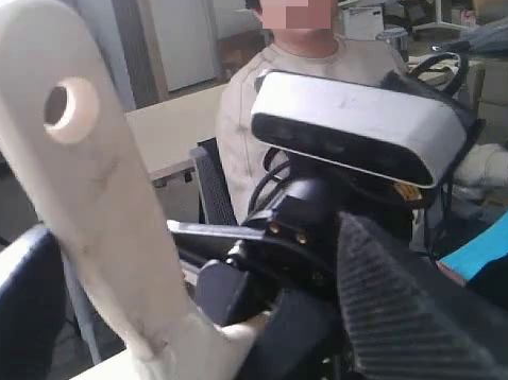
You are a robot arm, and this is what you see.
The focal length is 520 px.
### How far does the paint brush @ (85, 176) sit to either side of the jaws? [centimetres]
Left: 2.4 cm

